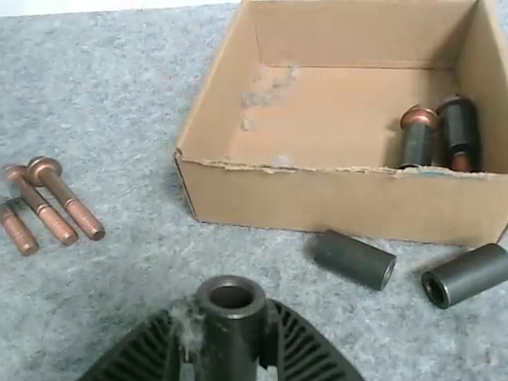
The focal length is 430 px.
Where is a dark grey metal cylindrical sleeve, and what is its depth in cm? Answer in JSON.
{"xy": [479, 269], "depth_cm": 18.3}
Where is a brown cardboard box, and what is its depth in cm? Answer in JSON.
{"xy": [289, 144], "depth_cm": 26.6}
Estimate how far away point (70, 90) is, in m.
0.342
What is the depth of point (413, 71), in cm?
29.9
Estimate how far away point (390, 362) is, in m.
0.177
